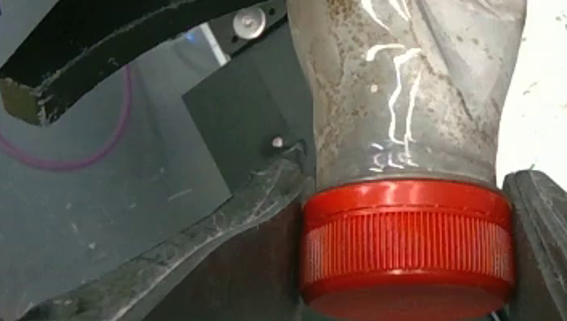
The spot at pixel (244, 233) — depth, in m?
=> 0.103
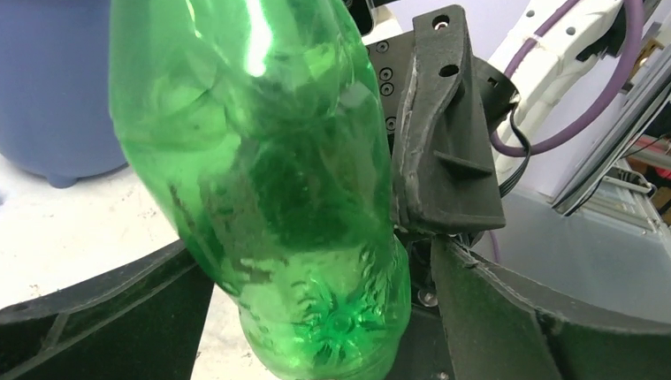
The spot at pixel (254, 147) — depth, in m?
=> 0.071
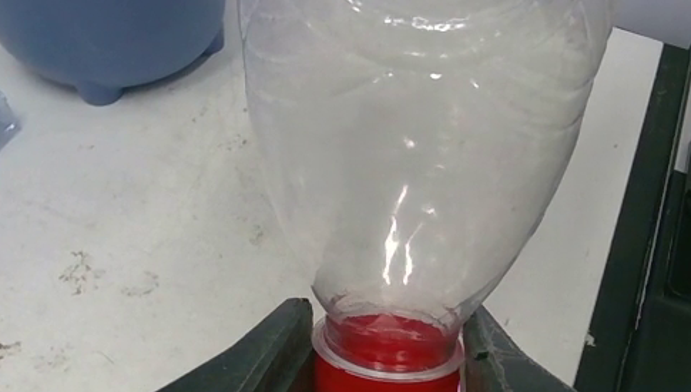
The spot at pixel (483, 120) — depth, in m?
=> 0.118
